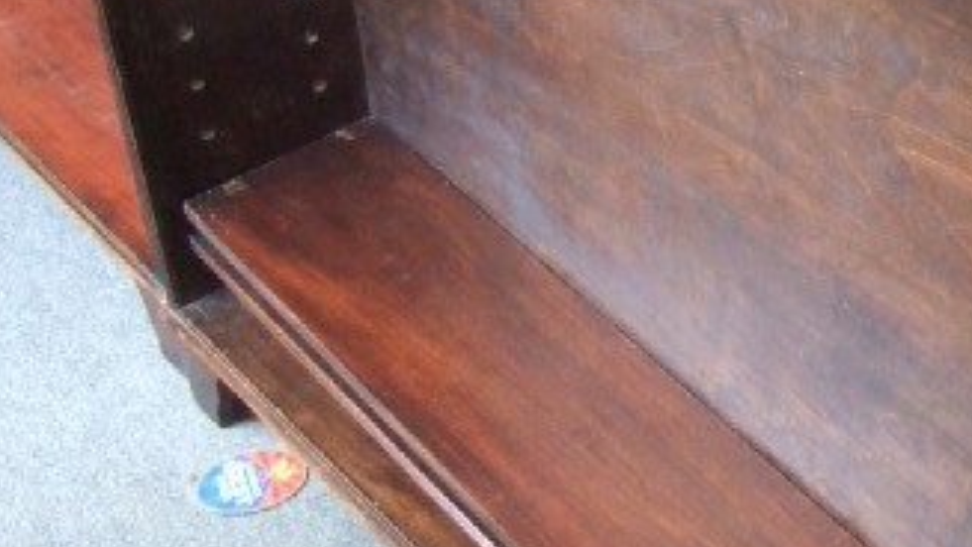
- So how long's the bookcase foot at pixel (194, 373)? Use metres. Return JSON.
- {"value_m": 0.14}
